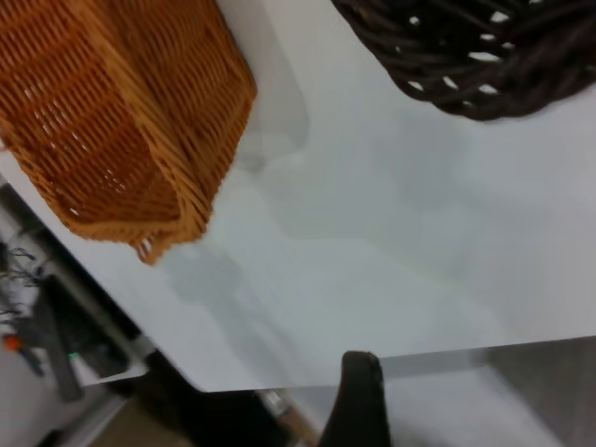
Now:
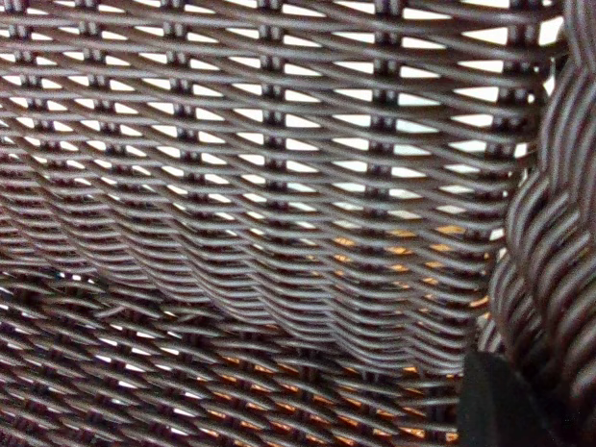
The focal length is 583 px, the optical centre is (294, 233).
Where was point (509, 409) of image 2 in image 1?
on the gripper
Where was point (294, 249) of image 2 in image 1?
out of view
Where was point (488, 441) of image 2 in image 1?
on the gripper
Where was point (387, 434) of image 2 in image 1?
out of view
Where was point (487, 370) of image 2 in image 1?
on the gripper
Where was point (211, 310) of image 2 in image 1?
out of view
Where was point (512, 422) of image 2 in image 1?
on the gripper
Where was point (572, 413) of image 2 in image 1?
on the gripper
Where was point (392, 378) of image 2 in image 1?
out of view
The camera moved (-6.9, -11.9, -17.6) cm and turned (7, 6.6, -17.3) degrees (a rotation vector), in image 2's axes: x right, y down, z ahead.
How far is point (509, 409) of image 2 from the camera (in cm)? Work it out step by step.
Match in image 1: it moves with the camera, so can't triangulate
Estimated depth: about 9.9 cm
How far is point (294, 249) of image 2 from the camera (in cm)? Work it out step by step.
Match in image 1: out of view, so can't triangulate
Estimated depth: about 19.8 cm
